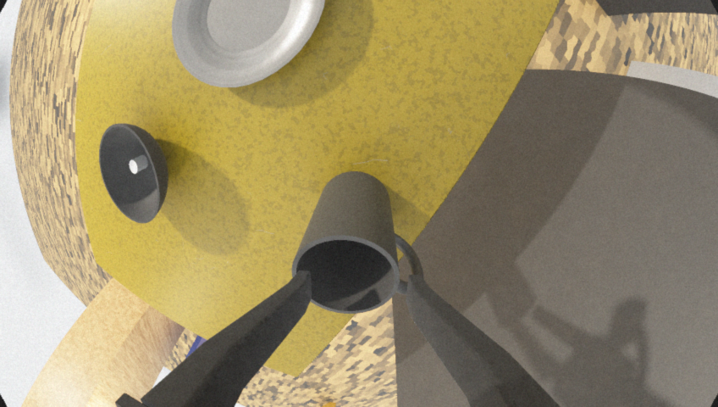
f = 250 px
**Question:** Is the cap at (138, 164) nearer the camera than the plate at (240, 36) is?
**Answer:** nope

**Question:** From the mug at (352, 263), how far is the plate at (240, 36)?
**Answer:** About 225 mm apart.

**Question:** Camera distance of the bowl at (128, 184)?
**Answer:** Roughly 228 mm.

